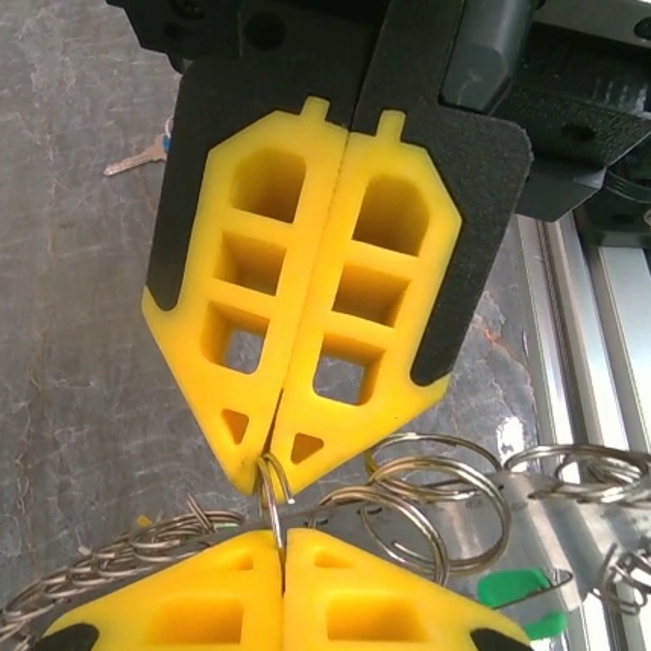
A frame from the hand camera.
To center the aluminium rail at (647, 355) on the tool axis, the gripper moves 16.1 centimeters to the right and 4.9 centimeters down.
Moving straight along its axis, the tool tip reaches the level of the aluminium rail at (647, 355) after 16.6 centimeters.
